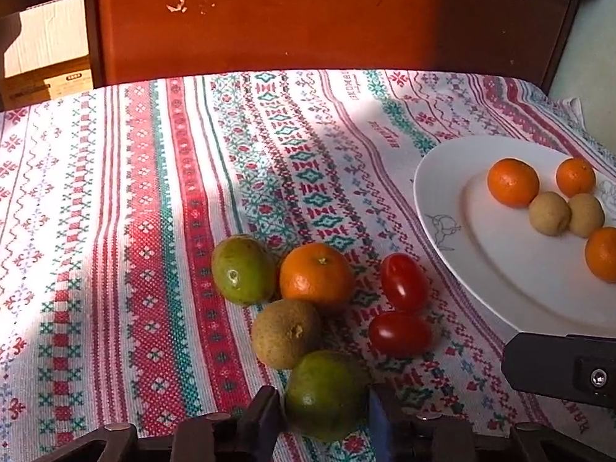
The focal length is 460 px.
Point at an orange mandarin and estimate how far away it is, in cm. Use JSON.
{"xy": [318, 276], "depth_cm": 19.0}
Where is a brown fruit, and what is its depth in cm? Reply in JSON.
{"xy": [286, 331], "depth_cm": 17.0}
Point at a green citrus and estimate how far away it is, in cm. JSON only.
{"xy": [242, 269], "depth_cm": 19.0}
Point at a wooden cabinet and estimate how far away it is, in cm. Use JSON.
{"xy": [326, 1], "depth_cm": 31.9}
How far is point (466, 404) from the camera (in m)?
0.18
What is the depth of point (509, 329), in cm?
21.2
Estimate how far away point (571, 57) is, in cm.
40.5
